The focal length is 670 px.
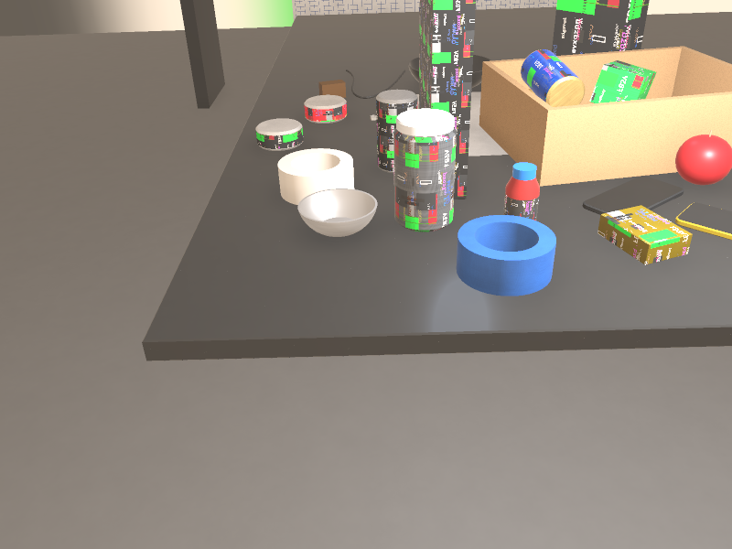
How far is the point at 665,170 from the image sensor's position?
1.062 metres

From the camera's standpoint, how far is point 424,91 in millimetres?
1029

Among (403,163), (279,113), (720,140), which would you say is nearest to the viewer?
(403,163)

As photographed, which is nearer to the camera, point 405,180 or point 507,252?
point 507,252

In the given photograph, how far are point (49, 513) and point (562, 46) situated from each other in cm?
142.7

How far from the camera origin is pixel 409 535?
125.7 centimetres

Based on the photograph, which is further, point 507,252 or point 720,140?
point 720,140

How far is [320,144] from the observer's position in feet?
4.037

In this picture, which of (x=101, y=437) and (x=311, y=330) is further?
(x=101, y=437)

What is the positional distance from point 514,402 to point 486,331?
2.945 feet

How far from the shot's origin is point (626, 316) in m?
0.736

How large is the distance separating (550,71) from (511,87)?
0.065 metres

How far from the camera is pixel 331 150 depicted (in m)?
1.066

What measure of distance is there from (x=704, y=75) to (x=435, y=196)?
0.666 m

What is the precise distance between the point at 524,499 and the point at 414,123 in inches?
32.61

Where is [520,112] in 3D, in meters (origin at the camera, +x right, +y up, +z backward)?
(0.249, 0.262, -1.081)

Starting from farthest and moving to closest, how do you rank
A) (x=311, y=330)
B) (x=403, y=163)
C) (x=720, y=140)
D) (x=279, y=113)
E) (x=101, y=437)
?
(x=101, y=437)
(x=279, y=113)
(x=720, y=140)
(x=403, y=163)
(x=311, y=330)

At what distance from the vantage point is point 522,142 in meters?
1.084

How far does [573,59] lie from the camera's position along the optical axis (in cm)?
124.4

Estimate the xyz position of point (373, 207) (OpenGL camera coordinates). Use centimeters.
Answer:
(1.1, 9.3, -92.4)

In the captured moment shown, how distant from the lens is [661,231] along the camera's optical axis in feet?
2.746

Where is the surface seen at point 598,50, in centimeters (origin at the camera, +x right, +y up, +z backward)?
(47.6, 45.7, -136.8)

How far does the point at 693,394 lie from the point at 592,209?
0.838 m
